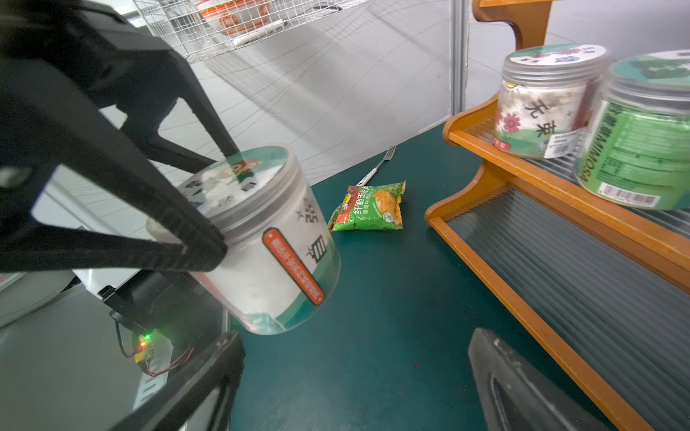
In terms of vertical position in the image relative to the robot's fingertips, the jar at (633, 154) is further up.
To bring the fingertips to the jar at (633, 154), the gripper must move 20.0 cm to the right, 4.3 cm up and 11.0 cm forward.
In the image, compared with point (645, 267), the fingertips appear lower.
